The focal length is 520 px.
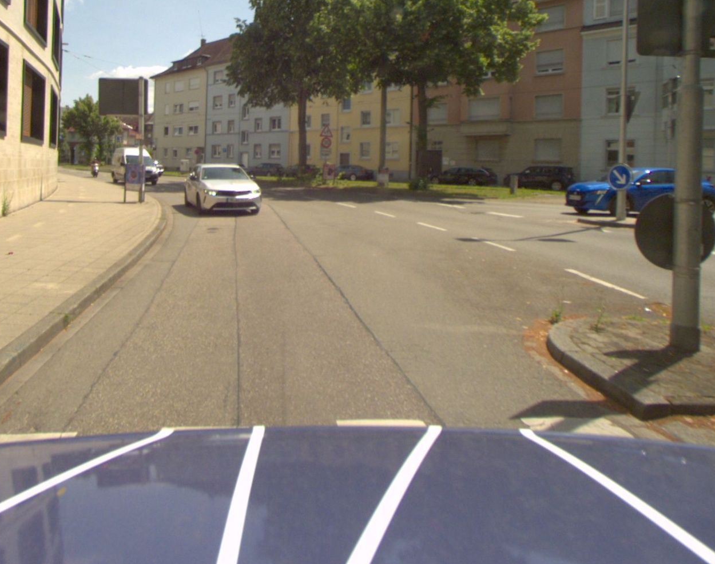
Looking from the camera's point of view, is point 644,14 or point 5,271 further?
point 5,271

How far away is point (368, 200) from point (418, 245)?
10509 millimetres

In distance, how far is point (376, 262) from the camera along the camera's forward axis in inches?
329

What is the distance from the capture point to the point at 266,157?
5555 cm

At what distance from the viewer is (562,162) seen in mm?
38288

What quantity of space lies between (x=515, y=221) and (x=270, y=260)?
8.03 m

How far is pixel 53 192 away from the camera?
17.1 meters

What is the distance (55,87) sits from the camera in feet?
53.8

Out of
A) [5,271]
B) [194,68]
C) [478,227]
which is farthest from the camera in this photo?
[194,68]

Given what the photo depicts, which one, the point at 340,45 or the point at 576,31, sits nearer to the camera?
the point at 340,45

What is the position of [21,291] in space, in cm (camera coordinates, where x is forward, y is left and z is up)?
(566, 394, -17)

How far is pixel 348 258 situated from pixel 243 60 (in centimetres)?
2662

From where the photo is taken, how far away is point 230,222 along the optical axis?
13527mm

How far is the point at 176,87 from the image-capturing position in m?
64.2

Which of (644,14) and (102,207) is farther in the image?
(102,207)

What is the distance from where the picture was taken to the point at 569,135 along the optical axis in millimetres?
37704

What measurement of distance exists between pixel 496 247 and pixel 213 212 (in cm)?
732

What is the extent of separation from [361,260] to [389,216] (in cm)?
693

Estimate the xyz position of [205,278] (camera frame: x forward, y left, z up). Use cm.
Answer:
(722, 216, 3)

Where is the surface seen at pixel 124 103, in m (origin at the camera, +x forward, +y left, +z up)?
(15.21, 7.57, 5.66)

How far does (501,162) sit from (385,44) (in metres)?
21.3

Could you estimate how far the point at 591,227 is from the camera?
13.5 meters

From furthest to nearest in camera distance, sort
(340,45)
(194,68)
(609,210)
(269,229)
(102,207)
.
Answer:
(194,68), (340,45), (609,210), (102,207), (269,229)
